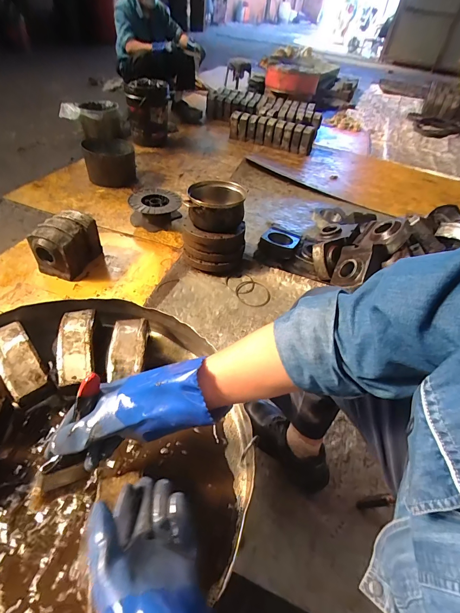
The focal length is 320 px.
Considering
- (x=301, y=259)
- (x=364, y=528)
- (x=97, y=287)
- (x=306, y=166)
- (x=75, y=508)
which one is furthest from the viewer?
(x=306, y=166)

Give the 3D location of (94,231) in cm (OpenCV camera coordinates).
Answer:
(-58.9, -32.7, 138.1)

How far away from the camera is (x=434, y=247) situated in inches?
53.32

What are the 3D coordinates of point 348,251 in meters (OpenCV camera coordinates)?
(0.494, -0.229, 1.322)

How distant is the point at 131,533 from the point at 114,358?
277 mm

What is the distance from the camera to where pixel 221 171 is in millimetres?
2038

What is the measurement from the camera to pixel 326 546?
71.8 cm

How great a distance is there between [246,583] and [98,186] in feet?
6.376

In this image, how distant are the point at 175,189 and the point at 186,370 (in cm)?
176.6

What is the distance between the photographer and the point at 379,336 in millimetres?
275

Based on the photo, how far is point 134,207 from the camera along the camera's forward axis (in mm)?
1571

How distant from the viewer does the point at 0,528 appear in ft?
1.451

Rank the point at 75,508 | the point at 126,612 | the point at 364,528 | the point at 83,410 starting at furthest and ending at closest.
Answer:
the point at 364,528, the point at 75,508, the point at 83,410, the point at 126,612

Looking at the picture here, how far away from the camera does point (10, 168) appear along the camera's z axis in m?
2.114

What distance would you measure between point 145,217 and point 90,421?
1321 mm

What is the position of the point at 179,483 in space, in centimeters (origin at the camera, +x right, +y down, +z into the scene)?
(-8.0, 27.8, 49.8)

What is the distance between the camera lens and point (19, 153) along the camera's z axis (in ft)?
7.207

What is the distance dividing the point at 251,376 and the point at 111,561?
0.210m

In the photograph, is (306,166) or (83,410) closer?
(83,410)

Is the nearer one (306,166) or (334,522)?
(334,522)

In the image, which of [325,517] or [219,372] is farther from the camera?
[325,517]

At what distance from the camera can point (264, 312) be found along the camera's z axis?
120.4 centimetres

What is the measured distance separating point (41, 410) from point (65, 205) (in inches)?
57.95
